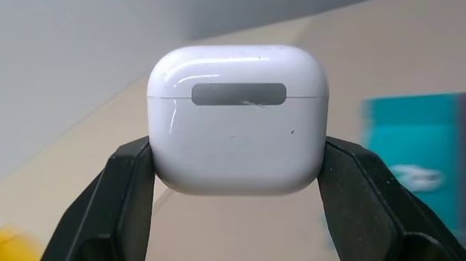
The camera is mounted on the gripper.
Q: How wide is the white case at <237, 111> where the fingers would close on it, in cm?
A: 4.7 centimetres
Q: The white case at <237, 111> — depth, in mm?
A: 83 millimetres
